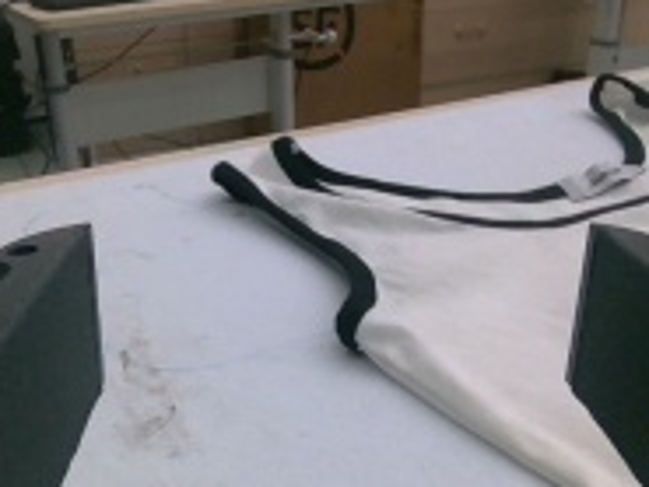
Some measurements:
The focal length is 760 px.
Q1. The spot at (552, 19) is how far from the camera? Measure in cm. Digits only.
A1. 289.9

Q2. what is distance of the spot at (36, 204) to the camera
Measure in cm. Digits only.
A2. 37.3

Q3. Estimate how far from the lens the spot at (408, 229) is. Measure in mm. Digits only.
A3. 342

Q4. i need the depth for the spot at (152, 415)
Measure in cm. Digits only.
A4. 21.7

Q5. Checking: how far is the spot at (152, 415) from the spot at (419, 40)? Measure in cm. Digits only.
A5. 228.1

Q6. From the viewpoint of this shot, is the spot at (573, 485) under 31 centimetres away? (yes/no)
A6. yes

